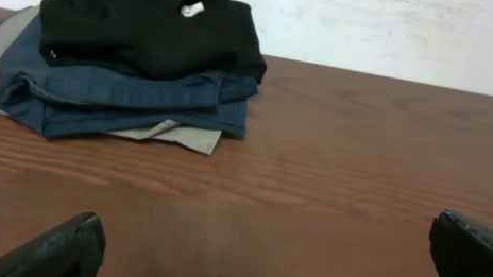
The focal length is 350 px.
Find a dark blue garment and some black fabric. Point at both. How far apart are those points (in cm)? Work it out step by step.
Dark blue garment: at (71, 100), depth ~ 30.8 cm
Black fabric: at (116, 27), depth ~ 35.0 cm
Difference across the image ~ 7.9 cm
Depth difference = 35.0 - 30.8 = 4.2 cm
Distance = sqrt(difference across the image**2 + depth difference**2) = sqrt(7.9**2 + 4.2**2) = 8.9 cm
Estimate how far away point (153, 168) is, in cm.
33.2
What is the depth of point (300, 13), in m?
0.57
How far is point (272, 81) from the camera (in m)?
0.53
